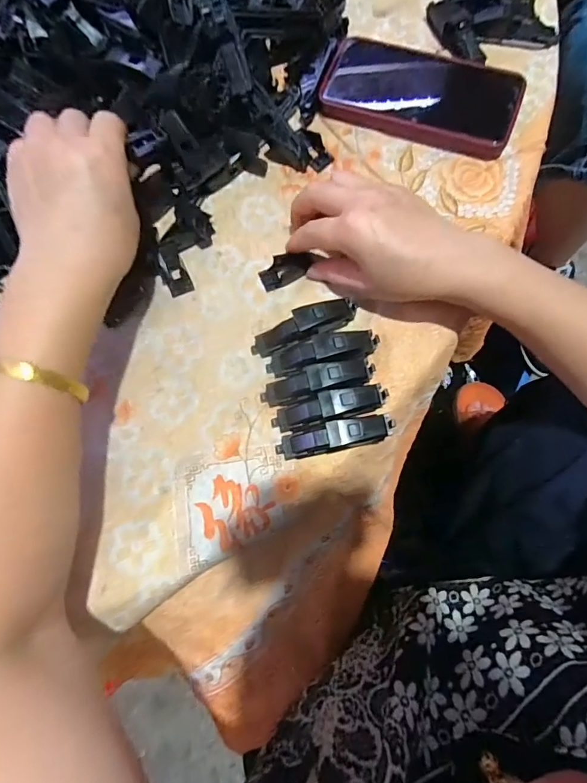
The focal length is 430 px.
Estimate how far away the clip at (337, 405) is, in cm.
29.9
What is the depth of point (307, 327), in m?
0.305
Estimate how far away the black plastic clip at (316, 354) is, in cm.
30.9
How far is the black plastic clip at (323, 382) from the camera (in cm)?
30.3
